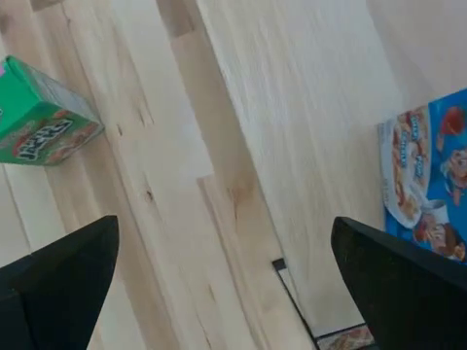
* **jaw tips to the blue box at [447, 180] forward along the approach axis:** 19 mm.
* **claw alignment to the blue box at [447, 180]:** 87 mm to the right, 12 mm up.
